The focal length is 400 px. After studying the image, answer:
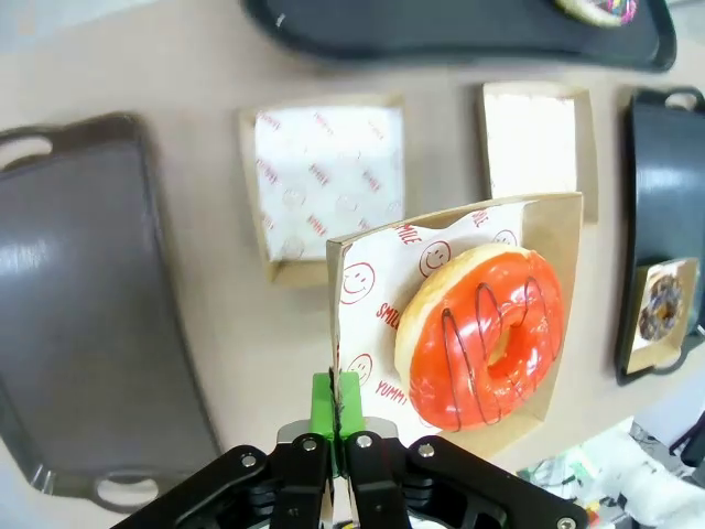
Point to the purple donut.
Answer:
[602, 10]

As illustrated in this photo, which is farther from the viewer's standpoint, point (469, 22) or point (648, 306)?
point (648, 306)

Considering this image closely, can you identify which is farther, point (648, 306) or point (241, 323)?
point (648, 306)

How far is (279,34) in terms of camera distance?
11.33 inches

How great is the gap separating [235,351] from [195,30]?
285mm

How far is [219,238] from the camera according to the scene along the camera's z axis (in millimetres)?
322

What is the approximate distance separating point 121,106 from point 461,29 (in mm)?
307

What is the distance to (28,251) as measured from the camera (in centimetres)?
28.4

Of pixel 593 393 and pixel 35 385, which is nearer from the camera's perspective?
pixel 35 385

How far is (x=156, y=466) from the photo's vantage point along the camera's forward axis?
0.360 m

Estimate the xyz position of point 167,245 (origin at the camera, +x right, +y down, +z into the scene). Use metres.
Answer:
(-0.157, -0.021, 0.315)

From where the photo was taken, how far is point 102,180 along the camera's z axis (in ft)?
0.939

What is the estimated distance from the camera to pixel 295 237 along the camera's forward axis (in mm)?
333

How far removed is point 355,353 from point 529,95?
0.327 metres

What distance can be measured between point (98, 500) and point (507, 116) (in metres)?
0.606

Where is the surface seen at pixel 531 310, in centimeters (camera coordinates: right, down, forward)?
(8.0, 1.8, 16.5)

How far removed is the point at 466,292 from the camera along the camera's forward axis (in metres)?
0.148

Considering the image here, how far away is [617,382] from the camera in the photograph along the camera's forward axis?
42.7 centimetres
